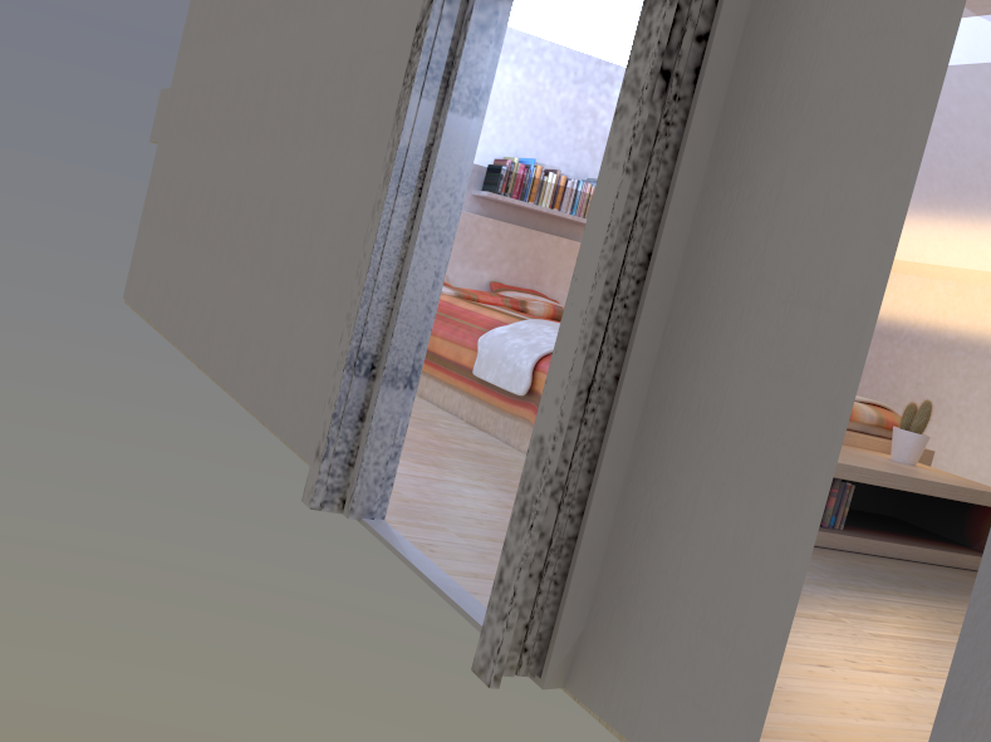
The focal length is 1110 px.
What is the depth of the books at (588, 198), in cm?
742.9
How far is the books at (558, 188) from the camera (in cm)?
730.7
